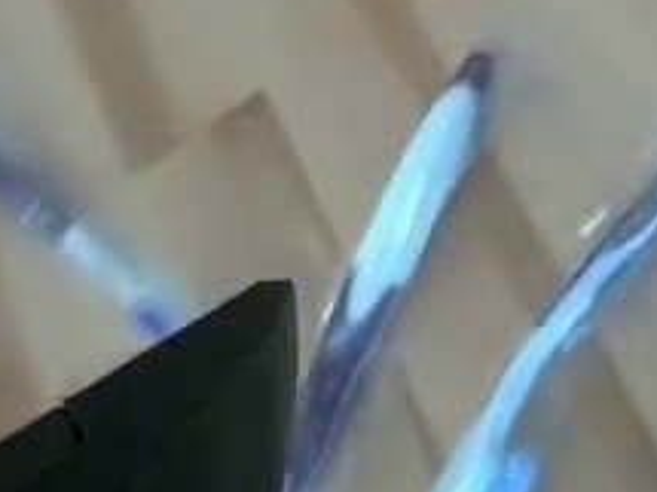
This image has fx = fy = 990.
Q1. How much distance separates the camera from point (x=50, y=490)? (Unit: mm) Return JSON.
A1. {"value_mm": 67}

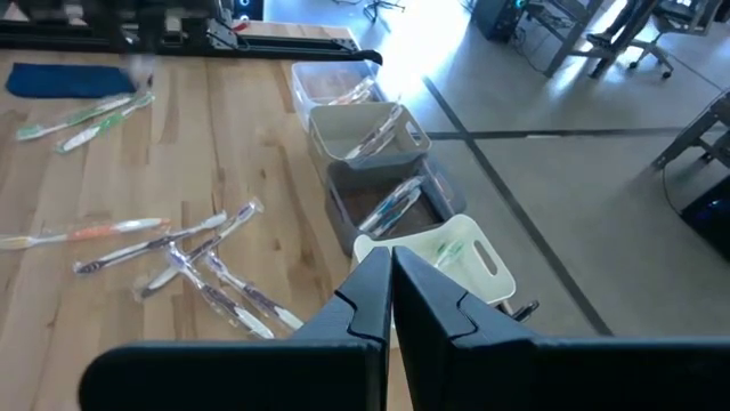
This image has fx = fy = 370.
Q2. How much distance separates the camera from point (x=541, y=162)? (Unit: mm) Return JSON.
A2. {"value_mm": 2327}

